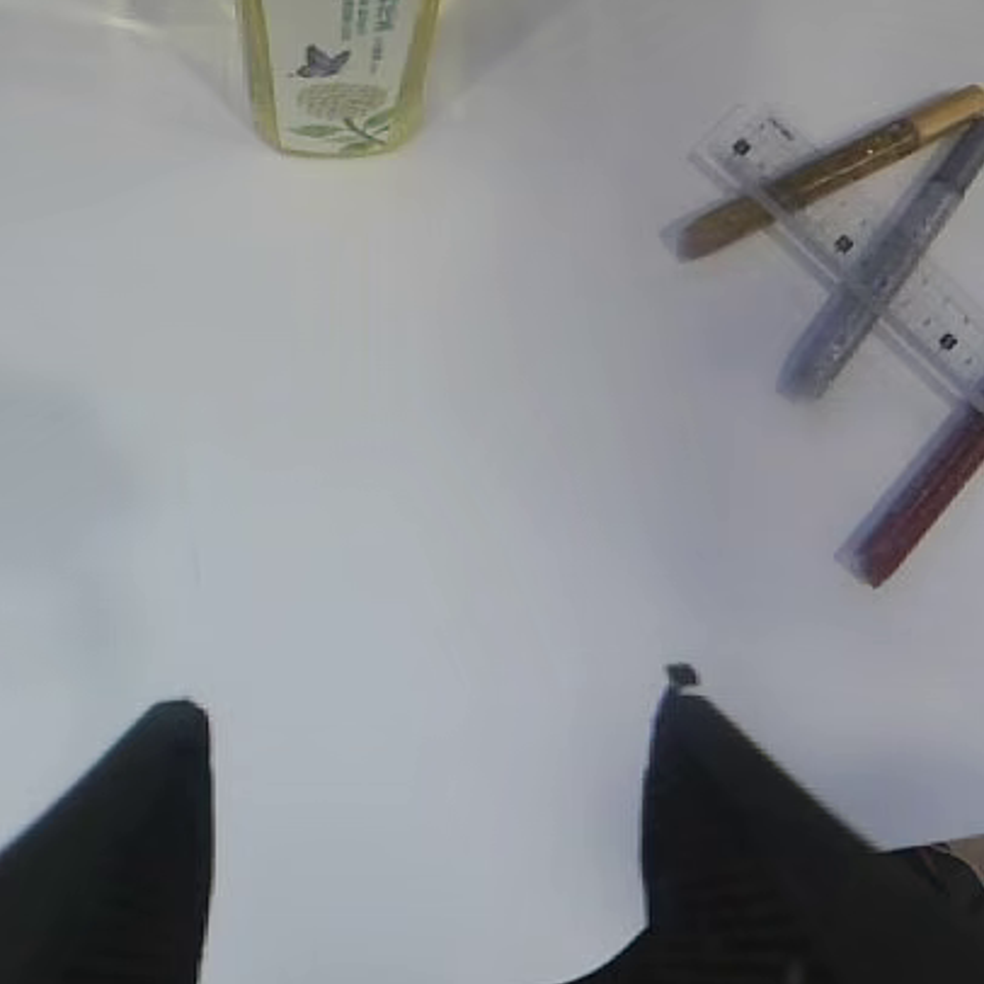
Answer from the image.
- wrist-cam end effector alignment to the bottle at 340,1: Left: 1 in; up: 3 in
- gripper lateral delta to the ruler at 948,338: Right: 8 in
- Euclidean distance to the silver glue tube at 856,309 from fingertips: 14 in
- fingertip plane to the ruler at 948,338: 13 in
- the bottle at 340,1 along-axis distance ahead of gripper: 10 in
